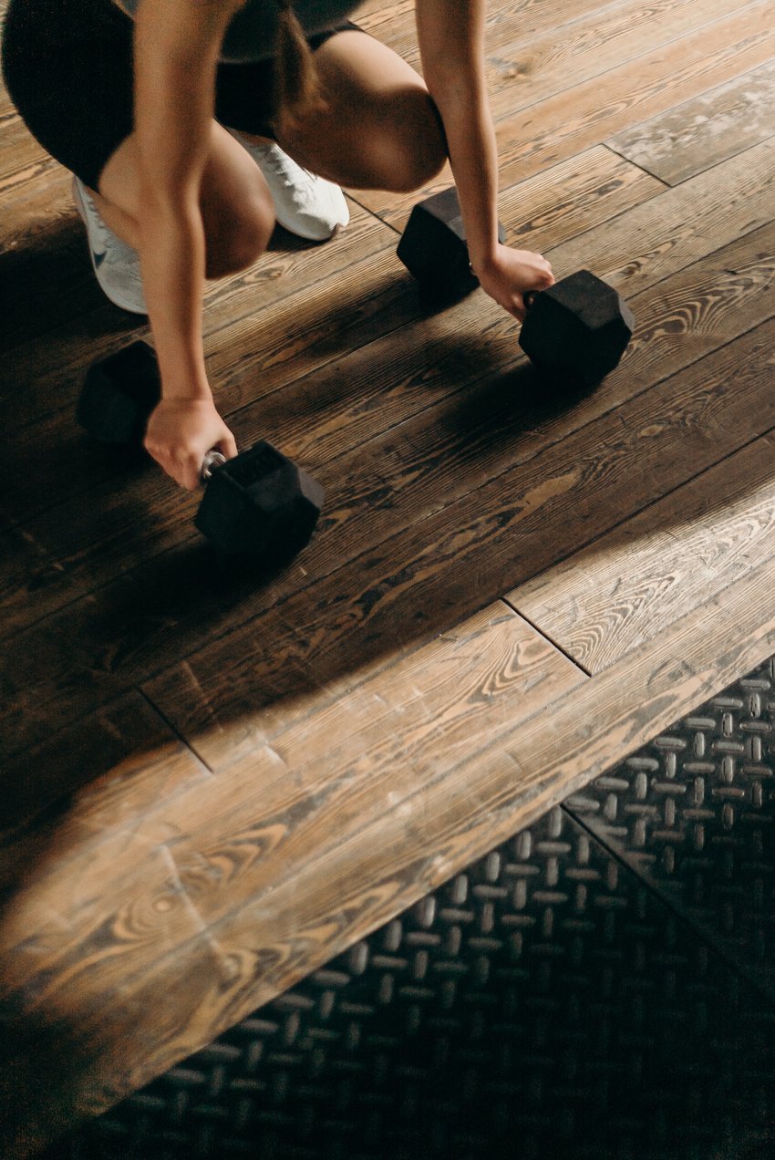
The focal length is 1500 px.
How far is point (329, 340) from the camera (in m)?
1.832
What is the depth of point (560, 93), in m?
2.113
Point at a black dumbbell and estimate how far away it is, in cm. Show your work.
Location: (234, 486)
Opposite edges: (88, 370), (306, 542)
Size in pixels = √((306 − 88)² + (542 − 370)²) = 278 px
Actual size ≈ 29.1 cm
Depth = focal length × actual size / size in pixels = 1500 × 29.1 / 278 = 157.0 cm
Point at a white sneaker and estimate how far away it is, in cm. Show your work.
Location: (110, 256)
Opposite edges: (73, 178), (139, 314)
Size in pixels = √((139 − 73)² + (314 − 178)²) = 151 px
Actual size ≈ 18.3 cm
Depth = focal length × actual size / size in pixels = 1500 × 18.3 / 151 = 181.8 cm
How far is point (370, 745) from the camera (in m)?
1.523
